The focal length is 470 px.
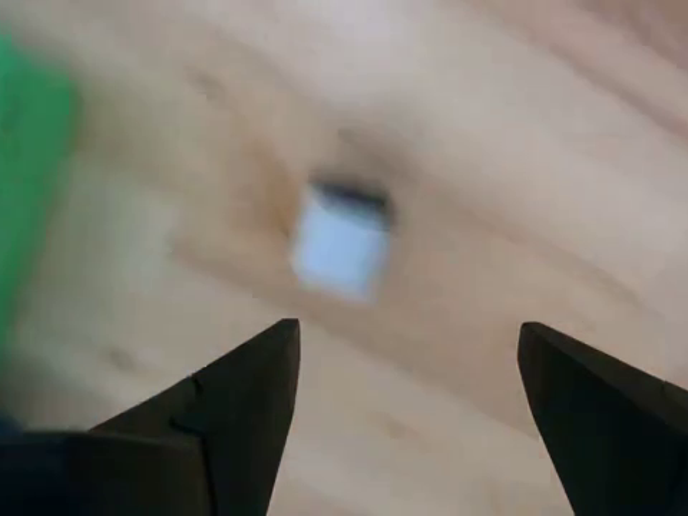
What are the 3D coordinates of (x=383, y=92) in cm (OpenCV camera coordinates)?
(1.5, -6.1, 17.1)

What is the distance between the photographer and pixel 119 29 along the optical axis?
172 mm

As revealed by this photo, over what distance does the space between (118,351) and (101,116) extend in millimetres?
96

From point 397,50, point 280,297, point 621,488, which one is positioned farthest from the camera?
point 280,297

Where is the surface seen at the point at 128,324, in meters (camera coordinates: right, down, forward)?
(-0.090, 0.028, 0.199)

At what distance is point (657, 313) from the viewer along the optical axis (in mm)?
184

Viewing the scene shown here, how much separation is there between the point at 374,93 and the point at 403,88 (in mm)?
11

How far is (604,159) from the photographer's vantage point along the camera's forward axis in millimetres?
172

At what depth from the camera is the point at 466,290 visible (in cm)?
18.7

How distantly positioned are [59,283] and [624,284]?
23.0 cm

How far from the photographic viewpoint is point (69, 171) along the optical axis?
18.5cm

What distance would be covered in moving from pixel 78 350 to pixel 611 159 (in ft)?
0.754

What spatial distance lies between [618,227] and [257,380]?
0.529 ft

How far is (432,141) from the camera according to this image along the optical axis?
0.570 ft

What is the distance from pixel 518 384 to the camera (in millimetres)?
195

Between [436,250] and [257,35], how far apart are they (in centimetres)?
10.3

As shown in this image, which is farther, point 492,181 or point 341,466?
point 341,466

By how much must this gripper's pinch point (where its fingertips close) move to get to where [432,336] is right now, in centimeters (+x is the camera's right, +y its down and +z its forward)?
(2.0, 1.3, 8.3)

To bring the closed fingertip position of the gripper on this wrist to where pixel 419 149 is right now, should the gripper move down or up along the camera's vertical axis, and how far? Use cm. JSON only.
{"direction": "up", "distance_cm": 6.0}

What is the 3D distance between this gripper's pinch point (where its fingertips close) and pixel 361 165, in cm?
8.9

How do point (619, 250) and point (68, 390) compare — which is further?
point (68, 390)

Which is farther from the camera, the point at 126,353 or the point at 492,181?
the point at 126,353

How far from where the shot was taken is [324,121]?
6.87 inches

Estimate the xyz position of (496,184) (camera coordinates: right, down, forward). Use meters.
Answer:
(0.059, -0.028, 0.176)

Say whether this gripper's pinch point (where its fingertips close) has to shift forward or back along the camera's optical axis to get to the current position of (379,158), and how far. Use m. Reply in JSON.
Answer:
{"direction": "forward", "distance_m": 0.068}

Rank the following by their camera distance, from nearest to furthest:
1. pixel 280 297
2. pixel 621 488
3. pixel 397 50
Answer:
pixel 621 488
pixel 397 50
pixel 280 297

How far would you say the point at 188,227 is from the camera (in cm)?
18.7
